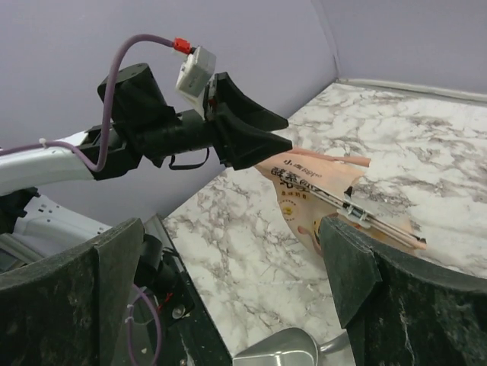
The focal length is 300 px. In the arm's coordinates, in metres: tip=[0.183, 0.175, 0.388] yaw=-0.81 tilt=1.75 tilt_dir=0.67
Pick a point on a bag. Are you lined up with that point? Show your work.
Bag: pixel (313, 183)
Going straight down, the gripper lands: below the picture
Offset right in the picture ≈ 0.024 m
Offset up in the picture ≈ 0.250 m
Picture right, in the arm's axes = (cos(yaw), sin(yaw)) = (cos(-0.81), sin(-0.81)) = (0.689, -0.724)
Picture up, in the arm's axes = (-sin(yaw), cos(yaw)) = (0.724, 0.689)
Move = offset right * picture right + offset up * picture up = 0.024 * (0.689, -0.724) + 0.250 * (0.724, 0.689) = (0.198, 0.155) m
New position = tip + move = (0.183, 0.175) + (0.198, 0.155) = (0.381, 0.330) m
Length of the move = sqrt(0.198^2 + 0.155^2) = 0.251 m
Lined up (within 0.02 m)? 0.251 >= 0.02, so no
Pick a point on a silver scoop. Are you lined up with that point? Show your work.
Silver scoop: pixel (290, 347)
Going straight down, the gripper lands: below the picture
Offset right in the picture ≈ -0.097 m
Offset up in the picture ≈ 0.095 m
Picture right, in the arm's axes = (cos(yaw), sin(yaw)) = (cos(-0.81), sin(-0.81)) = (0.689, -0.724)
Picture up, in the arm's axes = (-sin(yaw), cos(yaw)) = (0.724, 0.689)
Move = offset right * picture right + offset up * picture up = -0.097 * (0.689, -0.724) + 0.095 * (0.724, 0.689) = (0.002, 0.136) m
New position = tip + move = (0.183, 0.175) + (0.002, 0.136) = (0.185, 0.311) m
Length of the move = sqrt(0.002^2 + 0.136^2) = 0.136 m
Lined up (within 0.02 m)? 0.136 >= 0.02, so no
